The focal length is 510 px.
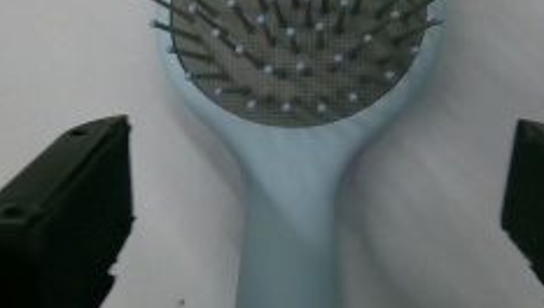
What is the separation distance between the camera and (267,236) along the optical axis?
0.12 metres

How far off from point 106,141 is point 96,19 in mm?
79

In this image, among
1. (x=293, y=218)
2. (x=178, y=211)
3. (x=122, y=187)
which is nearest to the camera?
(x=122, y=187)

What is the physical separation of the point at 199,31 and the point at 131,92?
42mm

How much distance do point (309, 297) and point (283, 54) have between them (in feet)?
0.17

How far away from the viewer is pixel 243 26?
0.334 feet

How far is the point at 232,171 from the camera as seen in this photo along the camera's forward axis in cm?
13.6

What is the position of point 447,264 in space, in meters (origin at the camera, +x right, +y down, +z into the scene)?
(0.043, 0.027, 0.127)

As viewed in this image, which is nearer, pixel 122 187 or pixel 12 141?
pixel 122 187

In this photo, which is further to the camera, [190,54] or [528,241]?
[190,54]

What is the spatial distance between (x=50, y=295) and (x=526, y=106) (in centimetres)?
11.7

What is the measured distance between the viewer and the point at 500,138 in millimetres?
130

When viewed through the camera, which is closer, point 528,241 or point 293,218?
point 528,241

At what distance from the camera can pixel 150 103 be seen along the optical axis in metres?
0.14

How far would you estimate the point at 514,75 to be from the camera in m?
0.13

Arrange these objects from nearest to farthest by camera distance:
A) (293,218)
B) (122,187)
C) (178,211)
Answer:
(122,187) < (293,218) < (178,211)

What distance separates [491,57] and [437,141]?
0.03m

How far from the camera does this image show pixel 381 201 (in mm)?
131

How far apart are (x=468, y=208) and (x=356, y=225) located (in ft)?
0.09

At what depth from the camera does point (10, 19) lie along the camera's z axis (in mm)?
150

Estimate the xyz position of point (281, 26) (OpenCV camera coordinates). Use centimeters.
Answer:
(0.2, -2.6, 10.1)

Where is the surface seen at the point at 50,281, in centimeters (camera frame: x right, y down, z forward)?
(-2.7, 1.6, 6.4)

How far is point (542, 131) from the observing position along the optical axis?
0.08 metres
